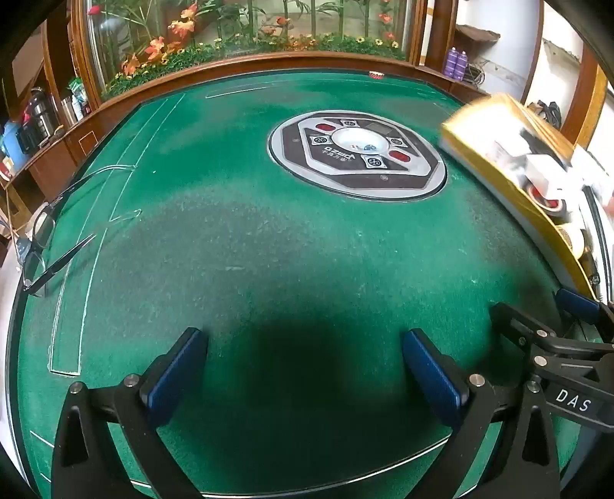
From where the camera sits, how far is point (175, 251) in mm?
146

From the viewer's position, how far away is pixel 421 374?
0.287ft

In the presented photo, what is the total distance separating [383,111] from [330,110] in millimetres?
87

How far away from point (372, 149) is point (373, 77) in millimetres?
438

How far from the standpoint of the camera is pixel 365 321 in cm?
12.2

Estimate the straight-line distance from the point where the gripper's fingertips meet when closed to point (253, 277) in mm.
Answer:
39

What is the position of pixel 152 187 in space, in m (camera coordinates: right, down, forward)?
(-0.147, -0.070, 0.188)

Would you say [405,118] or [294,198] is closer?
[294,198]

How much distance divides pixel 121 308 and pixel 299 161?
0.617 ft

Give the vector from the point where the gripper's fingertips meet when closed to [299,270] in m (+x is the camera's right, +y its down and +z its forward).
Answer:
(-0.002, -0.029, 0.009)

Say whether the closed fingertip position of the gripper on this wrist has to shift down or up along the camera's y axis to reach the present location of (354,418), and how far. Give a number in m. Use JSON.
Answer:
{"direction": "down", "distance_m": 0.040}

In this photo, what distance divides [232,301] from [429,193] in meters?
0.18

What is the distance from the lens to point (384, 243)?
151 mm

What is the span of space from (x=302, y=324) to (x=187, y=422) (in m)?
0.08

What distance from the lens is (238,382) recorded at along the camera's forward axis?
102 mm

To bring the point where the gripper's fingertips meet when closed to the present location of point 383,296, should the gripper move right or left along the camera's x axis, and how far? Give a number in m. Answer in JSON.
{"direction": "right", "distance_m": 0.046}

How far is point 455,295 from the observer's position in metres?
0.13

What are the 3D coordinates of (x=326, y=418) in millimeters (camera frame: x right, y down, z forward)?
(10, 74, 92)

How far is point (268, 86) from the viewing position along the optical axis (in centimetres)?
36.8

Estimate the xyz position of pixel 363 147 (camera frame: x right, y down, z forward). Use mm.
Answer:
(62, -117, 222)

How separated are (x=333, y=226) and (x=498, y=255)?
143 millimetres

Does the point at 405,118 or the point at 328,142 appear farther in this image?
the point at 405,118

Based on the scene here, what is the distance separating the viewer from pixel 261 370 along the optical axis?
0.11 metres

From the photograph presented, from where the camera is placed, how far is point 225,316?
12.2cm

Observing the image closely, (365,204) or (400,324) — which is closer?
(400,324)

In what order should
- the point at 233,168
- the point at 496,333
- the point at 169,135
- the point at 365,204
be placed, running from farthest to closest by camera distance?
the point at 169,135
the point at 233,168
the point at 365,204
the point at 496,333

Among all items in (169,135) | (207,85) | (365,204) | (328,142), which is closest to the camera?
(365,204)
